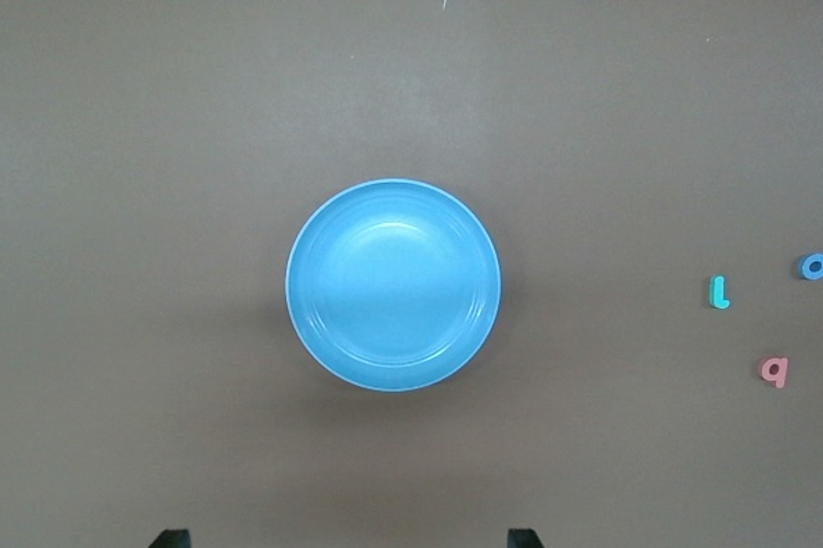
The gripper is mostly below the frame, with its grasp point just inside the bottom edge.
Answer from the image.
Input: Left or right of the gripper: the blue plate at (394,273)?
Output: right
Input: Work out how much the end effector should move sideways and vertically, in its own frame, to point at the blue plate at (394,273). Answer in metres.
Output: right by 0.02 metres and up by 0.09 metres
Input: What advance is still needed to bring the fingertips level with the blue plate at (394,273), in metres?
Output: 0.35 metres
